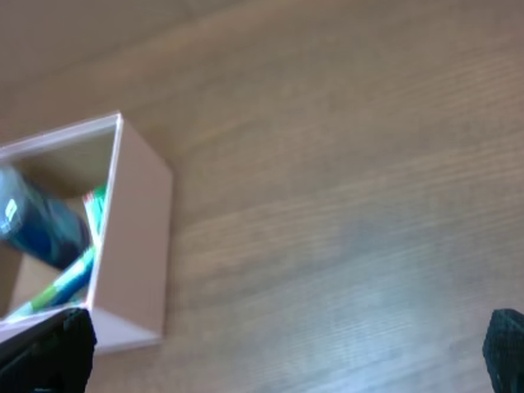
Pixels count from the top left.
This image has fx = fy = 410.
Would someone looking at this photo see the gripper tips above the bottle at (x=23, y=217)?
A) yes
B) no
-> B) no
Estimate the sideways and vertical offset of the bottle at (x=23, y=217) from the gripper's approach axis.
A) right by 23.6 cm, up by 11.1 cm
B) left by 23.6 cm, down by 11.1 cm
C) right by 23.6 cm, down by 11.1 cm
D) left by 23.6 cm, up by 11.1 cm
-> B) left by 23.6 cm, down by 11.1 cm
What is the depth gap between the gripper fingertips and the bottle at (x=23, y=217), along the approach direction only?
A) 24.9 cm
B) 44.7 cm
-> A) 24.9 cm
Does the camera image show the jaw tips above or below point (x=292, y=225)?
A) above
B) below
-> B) below
